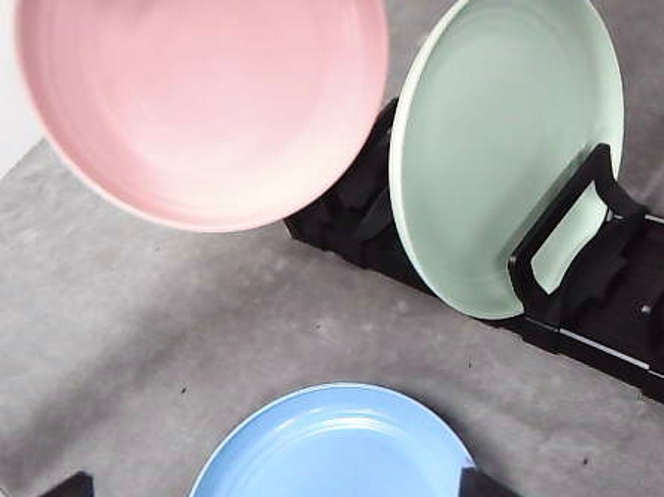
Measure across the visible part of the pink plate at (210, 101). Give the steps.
Real span ≈ 18.6 cm
Opposite edges: (34, 103), (378, 103)
Span in the image = 378 - 34 = 344 px
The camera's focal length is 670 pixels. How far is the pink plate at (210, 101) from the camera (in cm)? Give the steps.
Depth = focal length · real span / span in the image = 670 · 18.6 / 344 = 36.2 cm
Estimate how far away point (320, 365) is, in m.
0.510
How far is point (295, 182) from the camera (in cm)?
39.0
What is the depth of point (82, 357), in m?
0.623
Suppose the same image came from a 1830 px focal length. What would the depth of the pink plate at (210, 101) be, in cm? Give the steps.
Depth = focal length · real span / span in the image = 1830 · 18.6 / 344 = 98.9 cm
